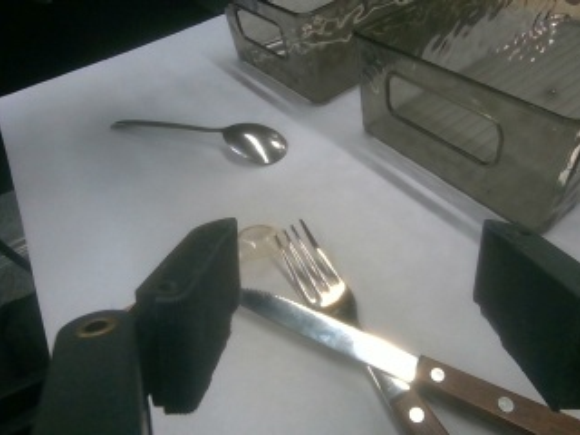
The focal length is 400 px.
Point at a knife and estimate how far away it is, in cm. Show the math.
Pixel: (430, 376)
Edges: (412, 385), (424, 356)
Size in the image = √((424 - 412)² + (385 - 356)²) = 31 px
Physical size ≈ 1.3 cm
Depth = focal length × physical size / size in the image = 400 × 1.3 / 31 = 16.8 cm
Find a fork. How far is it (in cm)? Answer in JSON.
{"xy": [323, 290], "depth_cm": 21.3}
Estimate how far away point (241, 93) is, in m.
0.369
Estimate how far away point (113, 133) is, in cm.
35.3
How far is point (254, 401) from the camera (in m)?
0.180
